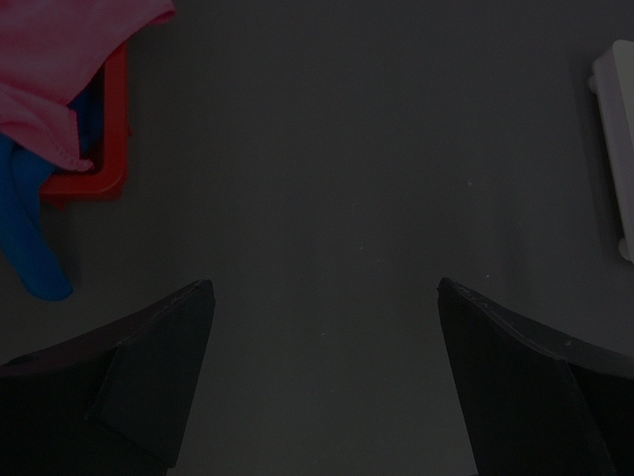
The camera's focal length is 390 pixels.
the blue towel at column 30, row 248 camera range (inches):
10.0
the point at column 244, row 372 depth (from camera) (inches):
13.4
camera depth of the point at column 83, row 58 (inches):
11.0
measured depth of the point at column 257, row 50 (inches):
15.8
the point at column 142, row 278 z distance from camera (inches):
13.1
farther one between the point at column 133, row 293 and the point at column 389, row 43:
point at column 389, row 43
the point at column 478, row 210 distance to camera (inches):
17.2
